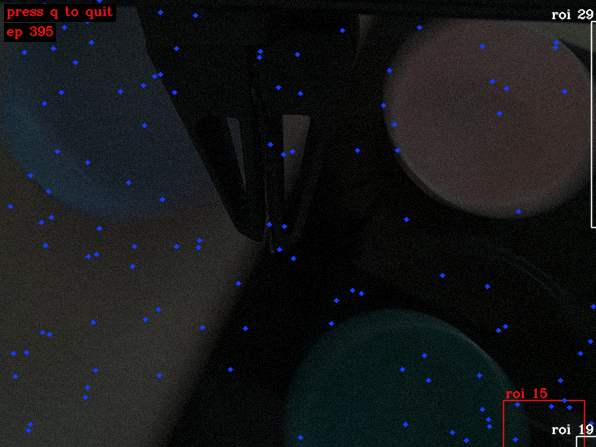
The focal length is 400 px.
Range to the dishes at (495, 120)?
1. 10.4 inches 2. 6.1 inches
1

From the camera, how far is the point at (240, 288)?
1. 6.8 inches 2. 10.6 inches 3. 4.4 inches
2

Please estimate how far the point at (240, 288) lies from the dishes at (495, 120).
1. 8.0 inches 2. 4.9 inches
1

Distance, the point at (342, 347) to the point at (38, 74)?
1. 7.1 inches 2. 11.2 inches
2

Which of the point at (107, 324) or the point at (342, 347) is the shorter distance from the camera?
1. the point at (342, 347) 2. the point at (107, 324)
1

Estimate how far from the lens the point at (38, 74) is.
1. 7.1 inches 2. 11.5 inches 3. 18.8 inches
2

